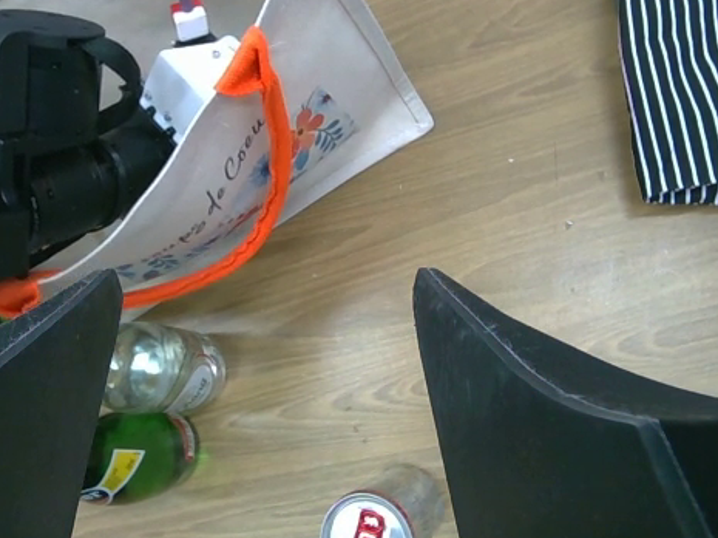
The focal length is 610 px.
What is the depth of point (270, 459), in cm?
48.7
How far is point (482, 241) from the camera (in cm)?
47.9
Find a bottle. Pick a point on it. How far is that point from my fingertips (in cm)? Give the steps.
Where the fingertips would meet: pixel (263, 286), depth ≈ 14.9 cm
Bottle: pixel (145, 453), depth ≈ 43.0 cm
Forward = object depth - fingertip depth = 43.0 - 14.9 = 28.1 cm
Right of the fingertips ≈ -9.6 cm
Down from the fingertips ≈ 15.7 cm
Total distance = sqrt(forward^2 + right^2 + down^2) = sqrt(28.1^2 + (-9.6)^2 + 15.7^2) = 33.6 cm
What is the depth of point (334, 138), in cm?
45.5
